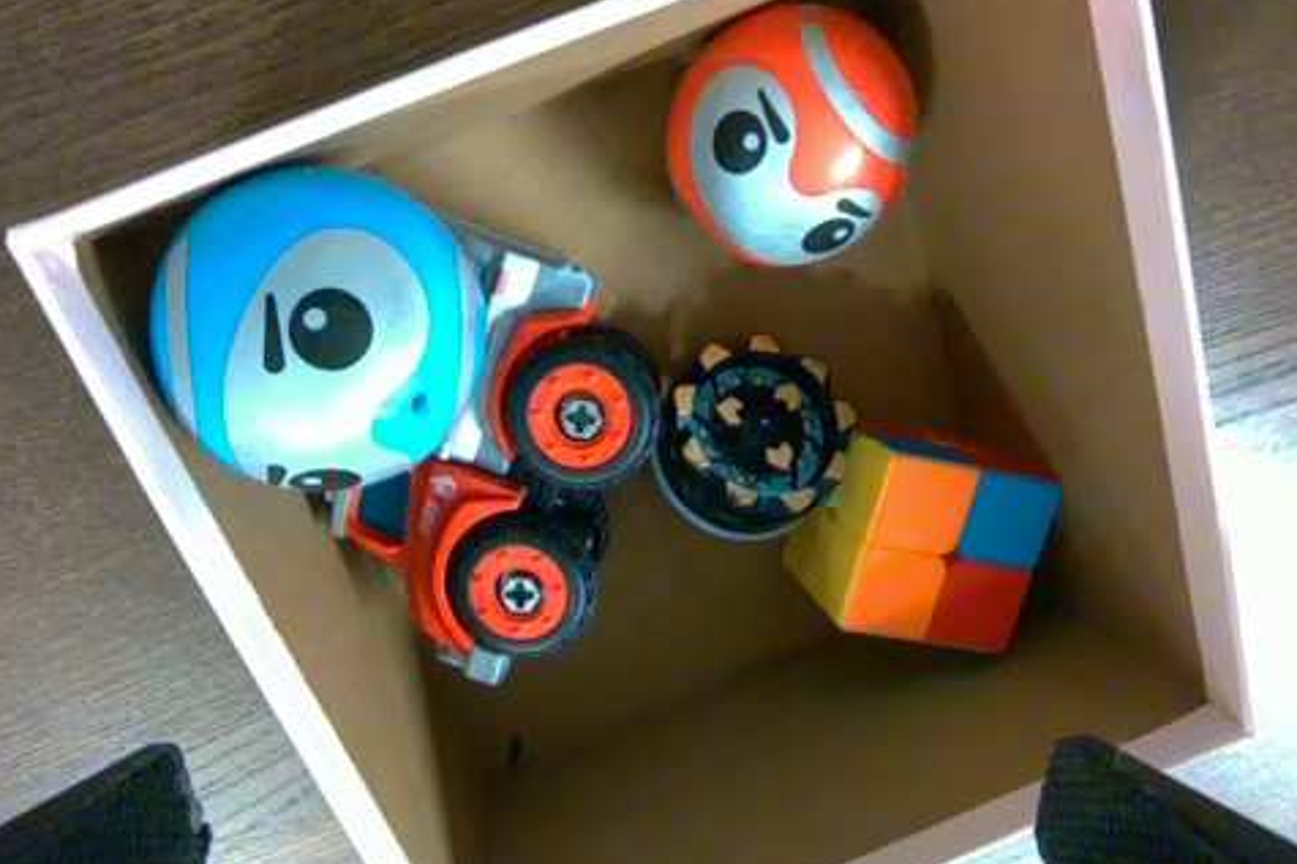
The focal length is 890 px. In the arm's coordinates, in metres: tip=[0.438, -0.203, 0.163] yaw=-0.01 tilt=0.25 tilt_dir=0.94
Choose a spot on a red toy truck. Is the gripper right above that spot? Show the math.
Red toy truck: at (521, 502)
Going straight down, the gripper lands at: (553, 502)
Error right in the image ≈ -0.007 m
Error up in the image ≈ -0.001 m
Image right, in the arm's axes = (cos(yaw), sin(yaw)) = (cos(-0.01), sin(-0.01)) = (1.000, -0.010)
Image up, in the arm's axes = (-sin(yaw), cos(yaw)) = (0.010, 1.000)
Move = error right × image right + error up × image up = -0.007 × (1.000, -0.010) + (-0.001) × (0.010, 1.000) = (-0.007, -0.001) m
Goal = tip + move = (0.438, -0.203) + (-0.007, -0.001) = (0.431, -0.204) m
Length of the move = √((-0.007)² + (-0.001)²) = 0.007 m
Lined up (within 0.02 m)? 0.007 < 0.02, so yes
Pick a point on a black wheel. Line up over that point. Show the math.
Black wheel: at (756, 437)
Going straight down, the gripper lands at: (553, 502)
Error right in the image ≈ 0.055 m
Error up in the image ≈ 0.009 m
Image right, in the arm's axes = (cos(yaw), sin(yaw)) = (cos(-0.01), sin(-0.01)) = (1.000, -0.010)
Image up, in the arm's axes = (-sin(yaw), cos(yaw)) = (0.010, 1.000)
Move = error right × image right + error up × image up = 0.055 × (1.000, -0.010) + 0.009 × (0.010, 1.000) = (0.055, 0.008) m
Goal = tip + move = (0.438, -0.203) + (0.055, 0.008) = (0.493, -0.195) m
Length of the move = √(0.055² + 0.008²) = 0.056 m
Lined up to begin with (within 0.02 m)? 0.056 ≥ 0.02, so no
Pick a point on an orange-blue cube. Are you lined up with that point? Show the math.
Orange-blue cube: at (927, 541)
Going straight down, the gripper lands at: (553, 502)
Error right in the image ≈ 0.098 m
Error up in the image ≈ -0.016 m
Image right, in the arm's axes = (cos(yaw), sin(yaw)) = (cos(-0.01), sin(-0.01)) = (1.000, -0.010)
Image up, in the arm's axes = (-sin(yaw), cos(yaw)) = (0.010, 1.000)
Move = error right × image right + error up × image up = 0.098 × (1.000, -0.010) + (-0.016) × (0.010, 1.000) = (0.098, -0.017) m
Goal = tip + move = (0.438, -0.203) + (0.098, -0.017) = (0.536, -0.220) m
Length of the move = √(0.098² + (-0.017)²) = 0.099 m
Lined up (within 0.02 m)? 0.099 ≥ 0.02, so no
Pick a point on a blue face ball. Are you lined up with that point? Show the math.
Blue face ball: at (314, 322)
Going straight down, the gripper lands at: (553, 502)
Error right in the image ≈ -0.041 m
Error up in the image ≈ 0.045 m
Image right, in the arm's axes = (cos(yaw), sin(yaw)) = (cos(-0.01), sin(-0.01)) = (1.000, -0.010)
Image up, in the arm's axes = (-sin(yaw), cos(yaw)) = (0.010, 1.000)
Move = error right × image right + error up × image up = -0.041 × (1.000, -0.010) + 0.045 × (0.010, 1.000) = (-0.041, 0.045) m
Goal = tip + move = (0.438, -0.203) + (-0.041, 0.045) = (0.397, -0.158) m
Length of the move = √((-0.041)² + 0.045²) = 0.061 m
Lined up (within 0.02 m)? 0.061 ≥ 0.02, so no
